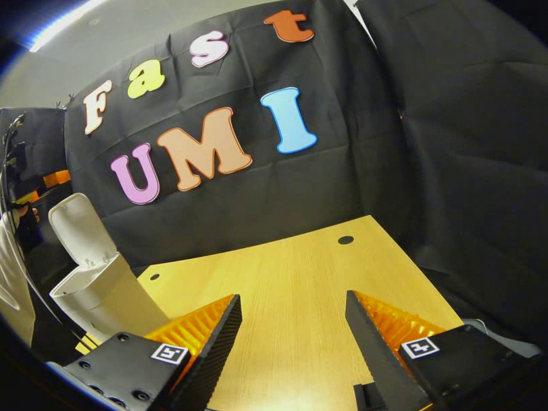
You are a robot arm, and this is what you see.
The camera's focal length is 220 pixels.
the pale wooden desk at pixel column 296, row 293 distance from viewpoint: 0.498 meters
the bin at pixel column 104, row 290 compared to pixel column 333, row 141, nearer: the bin at pixel column 104, row 290
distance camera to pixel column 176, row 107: 0.821 meters
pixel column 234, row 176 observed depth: 0.857 meters
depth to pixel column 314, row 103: 0.763 meters
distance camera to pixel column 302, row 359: 0.298 meters
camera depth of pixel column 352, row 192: 0.824 meters
